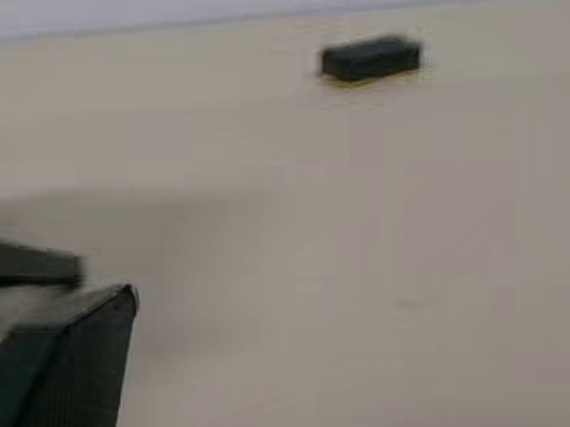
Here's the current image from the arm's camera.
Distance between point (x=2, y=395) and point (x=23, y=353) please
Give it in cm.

0.6

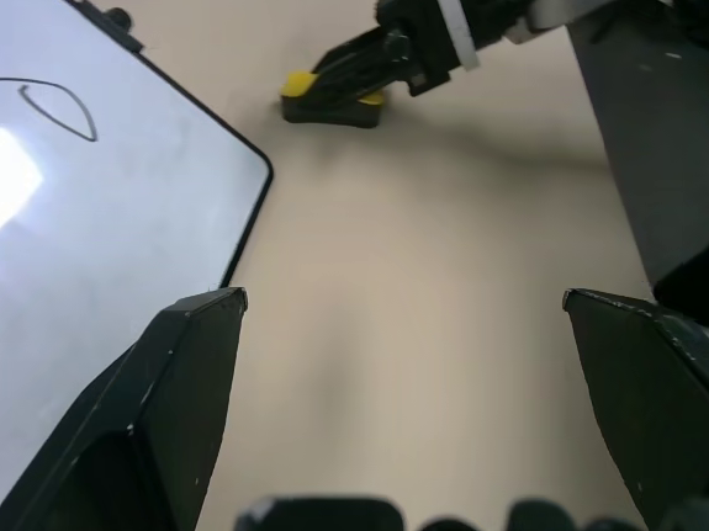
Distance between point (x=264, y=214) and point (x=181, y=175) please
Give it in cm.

5.6

